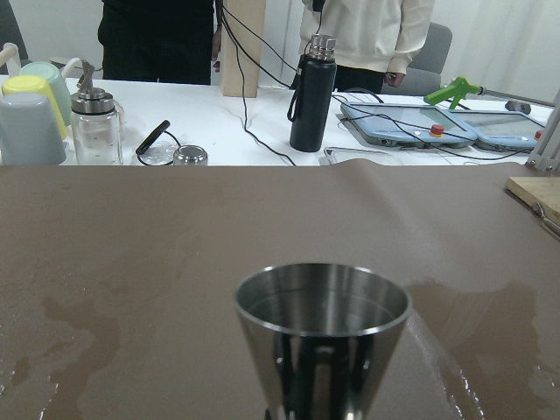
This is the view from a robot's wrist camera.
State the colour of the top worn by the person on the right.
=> Cream white
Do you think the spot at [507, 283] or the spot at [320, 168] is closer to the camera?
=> the spot at [507, 283]
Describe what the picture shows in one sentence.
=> A shiny metal cup is in front of a wet brown surface, with a white table behind it holding a dark flask, a glass dispenser, cables and other items, and two people standing at the back.
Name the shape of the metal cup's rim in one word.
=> Round
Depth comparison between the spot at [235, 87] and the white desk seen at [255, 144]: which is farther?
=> the spot at [235, 87]
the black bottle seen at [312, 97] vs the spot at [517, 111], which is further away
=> the spot at [517, 111]
